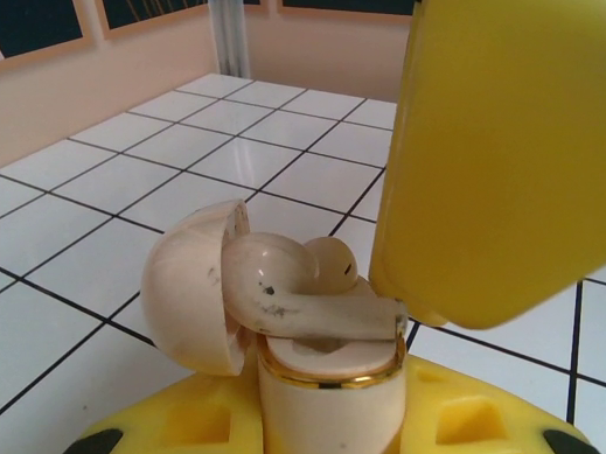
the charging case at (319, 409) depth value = 6.0cm
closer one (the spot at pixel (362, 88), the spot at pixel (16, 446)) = the spot at pixel (16, 446)
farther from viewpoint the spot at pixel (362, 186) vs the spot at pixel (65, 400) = the spot at pixel (362, 186)
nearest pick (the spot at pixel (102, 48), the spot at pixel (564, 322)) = the spot at pixel (564, 322)
